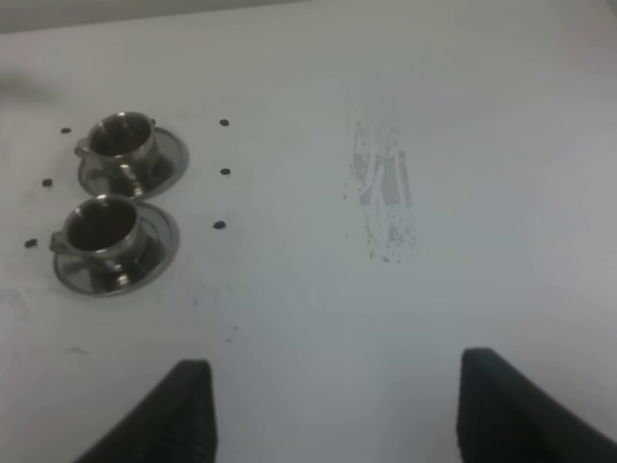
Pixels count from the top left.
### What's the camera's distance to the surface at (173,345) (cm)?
41.5 centimetres

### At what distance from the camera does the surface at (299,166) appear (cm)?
52.0 centimetres

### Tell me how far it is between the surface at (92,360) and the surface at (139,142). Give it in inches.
8.0 inches

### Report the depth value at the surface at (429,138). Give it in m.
0.526 metres

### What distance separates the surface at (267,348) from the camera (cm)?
40.6 centimetres

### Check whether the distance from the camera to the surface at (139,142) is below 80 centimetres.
Yes

